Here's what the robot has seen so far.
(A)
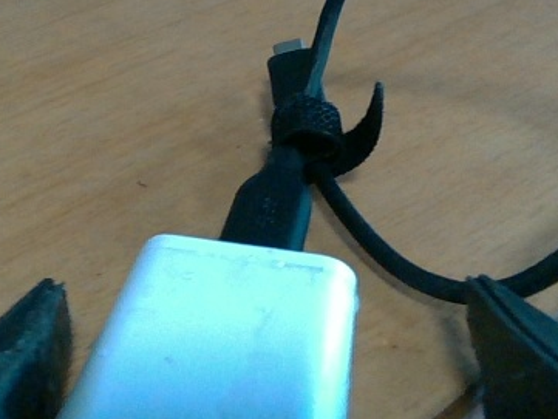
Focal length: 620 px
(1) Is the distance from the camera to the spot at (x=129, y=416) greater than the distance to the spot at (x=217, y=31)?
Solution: No
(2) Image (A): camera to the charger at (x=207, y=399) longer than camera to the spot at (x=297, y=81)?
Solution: No
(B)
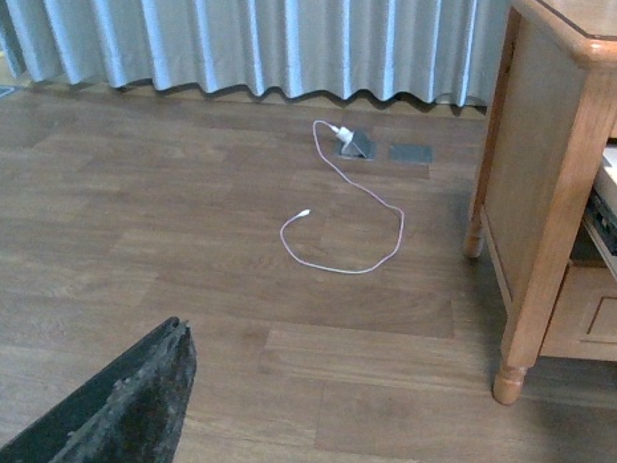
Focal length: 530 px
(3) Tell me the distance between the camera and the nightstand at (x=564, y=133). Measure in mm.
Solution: 508 mm
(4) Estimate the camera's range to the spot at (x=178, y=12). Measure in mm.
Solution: 1763 mm
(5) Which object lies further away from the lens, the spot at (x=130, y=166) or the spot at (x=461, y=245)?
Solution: The spot at (x=130, y=166)
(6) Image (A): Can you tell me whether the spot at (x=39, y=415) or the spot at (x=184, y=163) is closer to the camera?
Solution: The spot at (x=39, y=415)
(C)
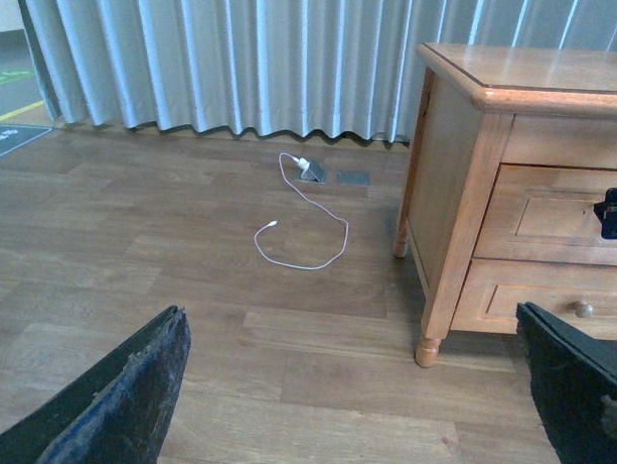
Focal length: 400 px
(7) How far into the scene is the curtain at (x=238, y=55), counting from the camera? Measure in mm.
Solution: 1686 mm
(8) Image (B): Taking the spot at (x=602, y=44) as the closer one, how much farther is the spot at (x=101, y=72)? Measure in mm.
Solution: 1517 mm
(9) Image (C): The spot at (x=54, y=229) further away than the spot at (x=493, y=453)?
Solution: Yes
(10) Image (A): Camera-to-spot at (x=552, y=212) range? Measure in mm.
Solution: 149 mm
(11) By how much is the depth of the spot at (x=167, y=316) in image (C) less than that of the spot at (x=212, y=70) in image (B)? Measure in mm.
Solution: 1768 mm
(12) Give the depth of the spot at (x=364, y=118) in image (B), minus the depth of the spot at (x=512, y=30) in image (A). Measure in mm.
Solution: 1579 mm
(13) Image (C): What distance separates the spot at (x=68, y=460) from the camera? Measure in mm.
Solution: 62 mm
